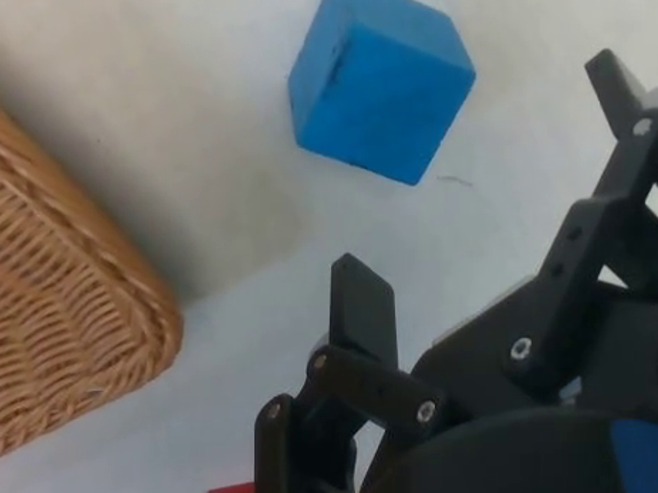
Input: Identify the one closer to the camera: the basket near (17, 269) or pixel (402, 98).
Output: pixel (402, 98)
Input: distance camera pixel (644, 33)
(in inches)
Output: 13.8
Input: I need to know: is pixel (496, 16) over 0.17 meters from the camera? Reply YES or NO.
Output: YES
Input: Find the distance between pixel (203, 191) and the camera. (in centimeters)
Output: 37.5
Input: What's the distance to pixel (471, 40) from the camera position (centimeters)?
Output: 34.5
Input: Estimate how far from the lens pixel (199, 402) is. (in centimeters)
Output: 45.2
